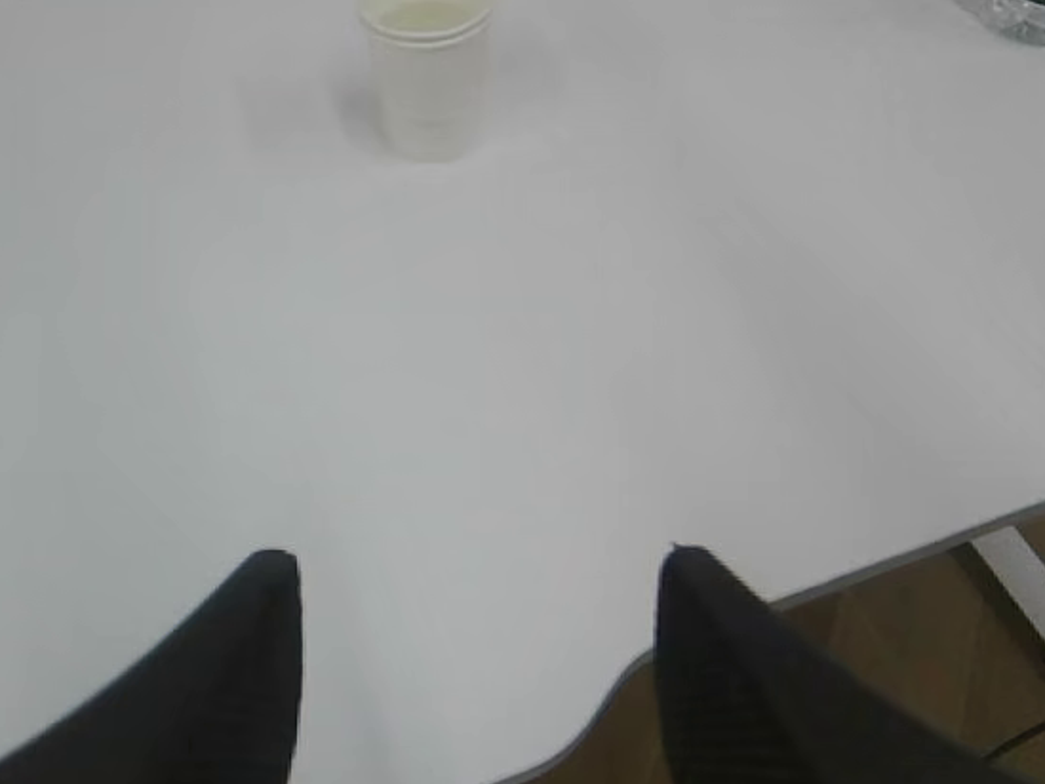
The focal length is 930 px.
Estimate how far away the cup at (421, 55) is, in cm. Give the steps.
Actual size ≈ 5.7 cm
Opposite edges: (371, 51), (487, 61)
Size in the image = √((487 − 371)² + (61 − 51)²) = 116 px
Distance from the camera = focal length × actual size ÷ size in the image = 930 × 5.7 ÷ 116 = 45.7 cm
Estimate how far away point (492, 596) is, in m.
0.351
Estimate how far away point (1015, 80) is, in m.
0.521
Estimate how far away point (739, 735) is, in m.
0.089
